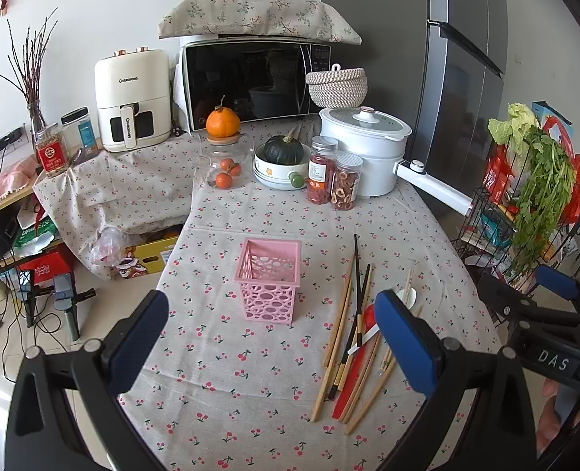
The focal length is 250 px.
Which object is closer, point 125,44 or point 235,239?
point 235,239

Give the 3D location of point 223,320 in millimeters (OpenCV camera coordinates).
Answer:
(-95, 126, 335)

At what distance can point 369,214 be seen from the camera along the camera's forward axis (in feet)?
1.782

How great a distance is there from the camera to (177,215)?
70.8 cm

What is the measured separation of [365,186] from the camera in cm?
55.1

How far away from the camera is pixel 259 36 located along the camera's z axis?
0.499 meters

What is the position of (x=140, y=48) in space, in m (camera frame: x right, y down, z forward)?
(-0.415, -0.529, 0.444)

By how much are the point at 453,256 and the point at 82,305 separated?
109.2 cm

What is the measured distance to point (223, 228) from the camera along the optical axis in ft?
1.578

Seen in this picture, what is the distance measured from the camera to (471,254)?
0.550 meters

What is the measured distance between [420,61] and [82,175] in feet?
3.434

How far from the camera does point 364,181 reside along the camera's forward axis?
1.776 feet

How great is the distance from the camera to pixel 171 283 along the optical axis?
37.5 cm

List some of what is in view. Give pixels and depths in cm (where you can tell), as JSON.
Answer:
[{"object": "pink perforated utensil holder", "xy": [268, 279]}, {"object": "squash", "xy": [283, 158], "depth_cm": 56.0}]

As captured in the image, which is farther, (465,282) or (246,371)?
(465,282)

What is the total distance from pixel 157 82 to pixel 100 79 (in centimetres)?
17.7

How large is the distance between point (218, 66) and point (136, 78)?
22.5 centimetres

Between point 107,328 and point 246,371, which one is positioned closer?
point 246,371
